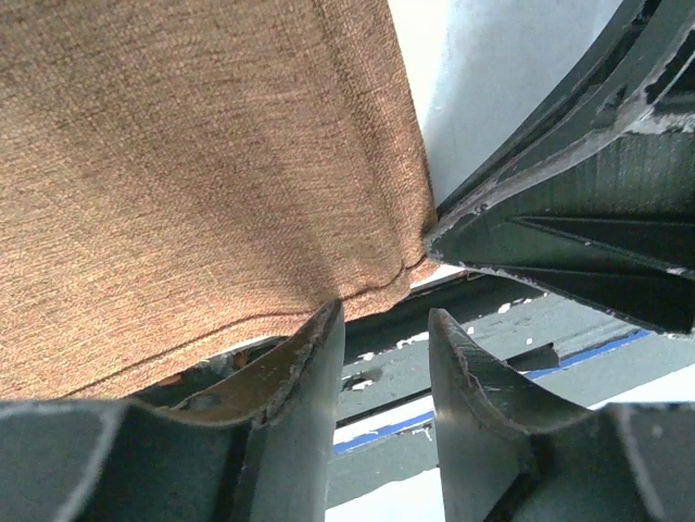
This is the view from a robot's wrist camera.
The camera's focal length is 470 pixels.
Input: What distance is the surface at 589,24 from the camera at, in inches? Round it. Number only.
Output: 5
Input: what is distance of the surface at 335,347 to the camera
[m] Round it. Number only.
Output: 0.12
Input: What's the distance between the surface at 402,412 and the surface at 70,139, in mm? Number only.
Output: 179
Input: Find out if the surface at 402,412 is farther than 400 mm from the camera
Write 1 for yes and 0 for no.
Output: 0
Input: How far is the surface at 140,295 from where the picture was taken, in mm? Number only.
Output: 152
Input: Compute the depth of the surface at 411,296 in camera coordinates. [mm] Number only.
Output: 189
